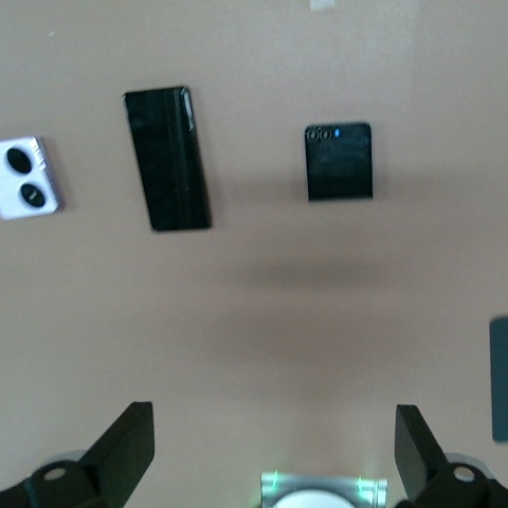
end effector to the small black phone located at [337, 147] axial (centimeters):
28.9
the small black phone located at [337, 147] offset from gripper (L/R) (centimeters):
4.7 right
required vertical fingertip shift to the small black phone located at [337, 147], wrist frame (centimeters):
15.6 up
